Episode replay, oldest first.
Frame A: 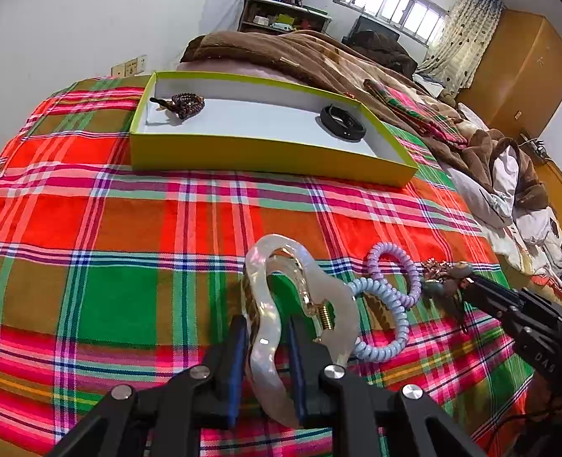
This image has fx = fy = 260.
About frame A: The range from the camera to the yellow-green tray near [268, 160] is 0.20 metres.
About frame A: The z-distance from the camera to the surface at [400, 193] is 0.26 metres.
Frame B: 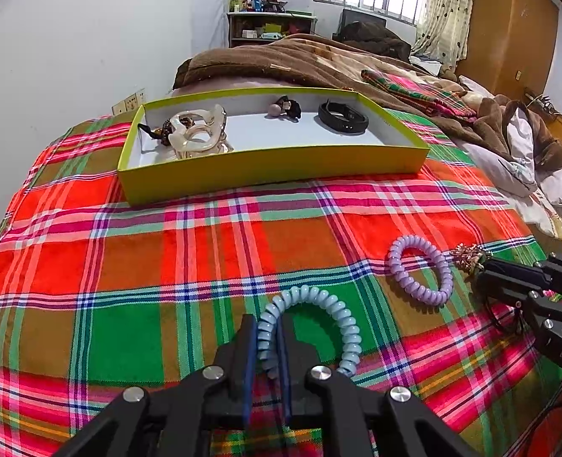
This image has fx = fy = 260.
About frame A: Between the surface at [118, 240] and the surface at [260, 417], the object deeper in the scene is the surface at [118, 240].
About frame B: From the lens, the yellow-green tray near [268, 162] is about 0.18 metres away.
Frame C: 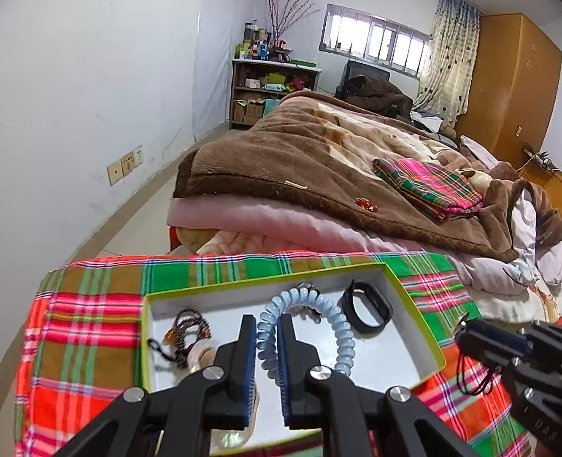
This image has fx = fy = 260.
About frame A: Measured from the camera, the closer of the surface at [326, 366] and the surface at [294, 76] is the surface at [326, 366].
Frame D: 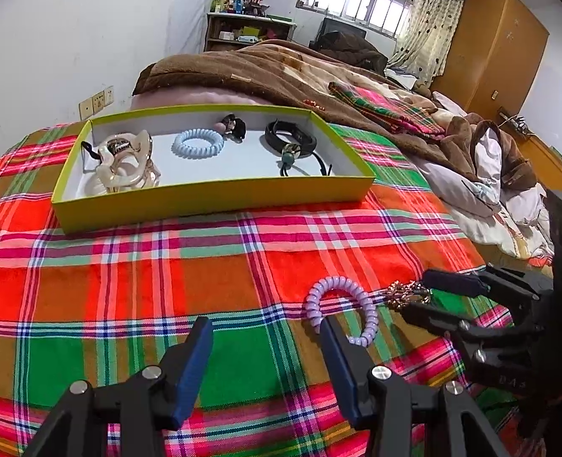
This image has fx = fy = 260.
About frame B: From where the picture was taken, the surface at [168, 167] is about 0.16 metres away.
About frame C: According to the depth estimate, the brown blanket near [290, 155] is 0.52 metres from the camera.
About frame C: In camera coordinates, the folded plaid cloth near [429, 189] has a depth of 0.65 metres.
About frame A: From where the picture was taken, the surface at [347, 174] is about 0.23 metres away.
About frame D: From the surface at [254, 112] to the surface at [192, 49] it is 1.93 metres.
